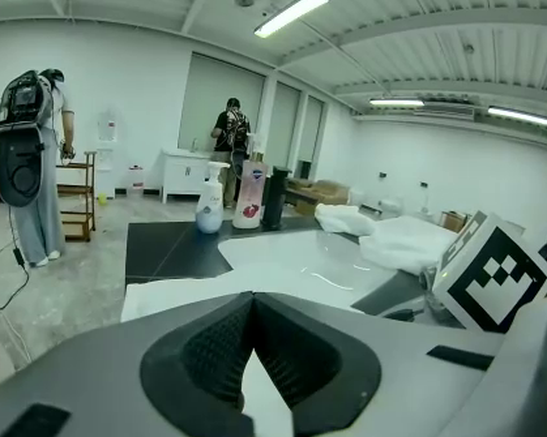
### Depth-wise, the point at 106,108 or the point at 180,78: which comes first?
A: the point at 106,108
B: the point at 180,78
A

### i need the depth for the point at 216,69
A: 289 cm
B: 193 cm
A

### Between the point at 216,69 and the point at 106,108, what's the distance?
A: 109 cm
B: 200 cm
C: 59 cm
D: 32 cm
B

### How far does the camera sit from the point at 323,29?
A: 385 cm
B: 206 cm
B

